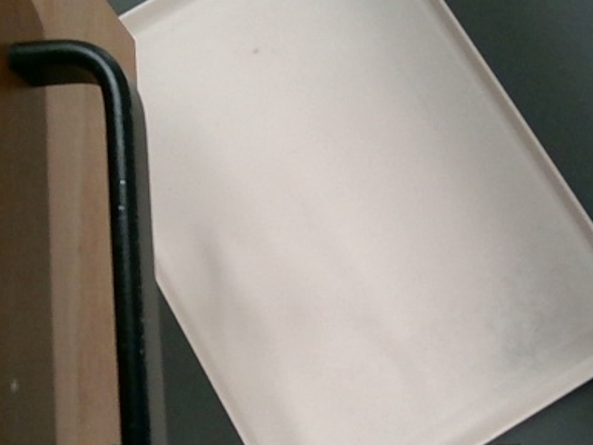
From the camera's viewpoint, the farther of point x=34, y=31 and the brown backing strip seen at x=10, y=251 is point x=34, y=31.
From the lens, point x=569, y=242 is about 0.381 meters away.
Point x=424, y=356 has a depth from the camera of 0.381 meters.
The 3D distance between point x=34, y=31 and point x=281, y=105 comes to 0.245 meters.
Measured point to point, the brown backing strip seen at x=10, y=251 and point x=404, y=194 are 0.286 meters apart.
